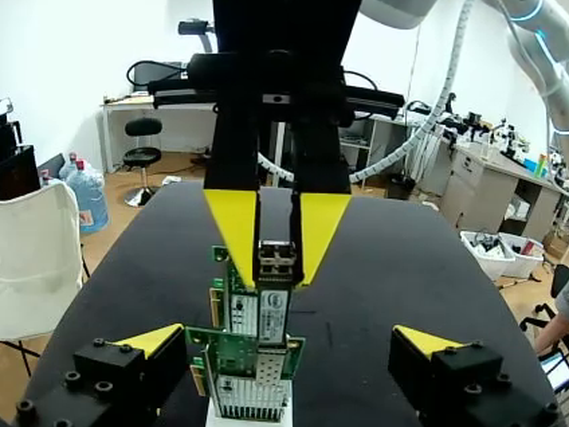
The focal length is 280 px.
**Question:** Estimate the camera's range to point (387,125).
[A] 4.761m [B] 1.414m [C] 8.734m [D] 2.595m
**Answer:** D

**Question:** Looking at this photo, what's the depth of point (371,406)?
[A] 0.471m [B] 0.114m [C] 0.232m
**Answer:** C

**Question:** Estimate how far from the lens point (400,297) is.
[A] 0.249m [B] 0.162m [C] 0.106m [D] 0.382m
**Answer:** D

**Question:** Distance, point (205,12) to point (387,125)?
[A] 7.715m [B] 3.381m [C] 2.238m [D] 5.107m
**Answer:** C

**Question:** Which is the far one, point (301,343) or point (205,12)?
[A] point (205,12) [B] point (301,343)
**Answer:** A

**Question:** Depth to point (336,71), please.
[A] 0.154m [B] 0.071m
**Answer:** A

